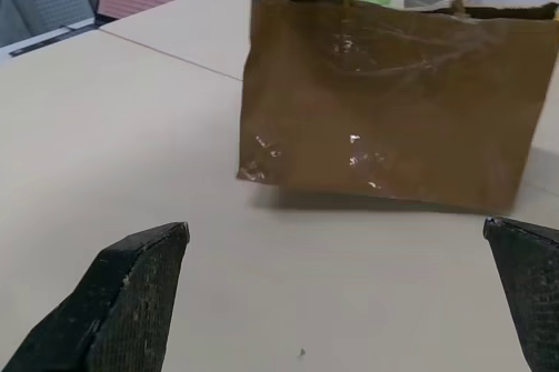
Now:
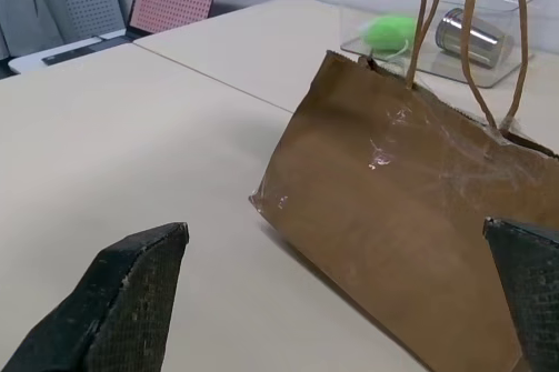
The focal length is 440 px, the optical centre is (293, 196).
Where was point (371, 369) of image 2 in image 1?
[347, 328]
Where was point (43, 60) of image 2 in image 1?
[10, 54]
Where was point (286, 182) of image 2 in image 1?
[255, 154]
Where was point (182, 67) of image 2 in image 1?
[151, 50]
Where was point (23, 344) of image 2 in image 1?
on the gripper
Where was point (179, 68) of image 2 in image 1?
[147, 51]
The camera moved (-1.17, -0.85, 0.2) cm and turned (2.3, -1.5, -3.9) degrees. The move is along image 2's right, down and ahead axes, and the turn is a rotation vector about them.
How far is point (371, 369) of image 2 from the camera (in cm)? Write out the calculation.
In image 1: (347, 328)
Lens distortion: small
Corrected for the turn = (347, 328) rotated by (-2.3, 1.5, 3.9) degrees = (350, 352)
Parallax in x = 350 - 371 = -21 px
Pixels from centre = 350 - 293 = 57 px
Depth = (focal length * move right - pixels from centre * move ahead) / parallax = (440 * (-1.17) - 57 * 0.2) / (-21) = (-514.8 - 11.4) / (-21) = -526.2 / (-21) = 25.1 cm
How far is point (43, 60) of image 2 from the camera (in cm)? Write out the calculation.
In image 1: (10, 54)
Lens distortion: small
Corrected for the turn = (10, 54) rotated by (-2.3, 1.5, 3.9) degrees = (39, 57)
Parallax in x = 39 - 43 = -4 px, too small to triangulate
Depth by eye: about 108.7 cm
